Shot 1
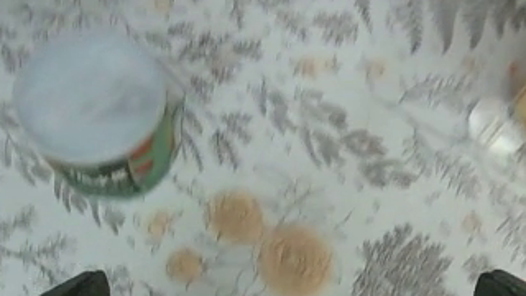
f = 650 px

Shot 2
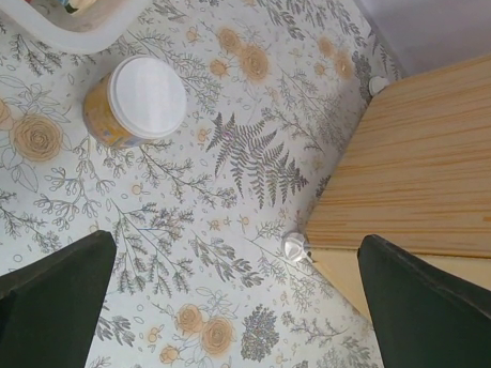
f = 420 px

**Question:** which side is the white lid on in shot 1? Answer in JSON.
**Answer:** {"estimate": "left"}

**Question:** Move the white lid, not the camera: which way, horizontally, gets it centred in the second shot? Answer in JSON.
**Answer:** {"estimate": "right"}

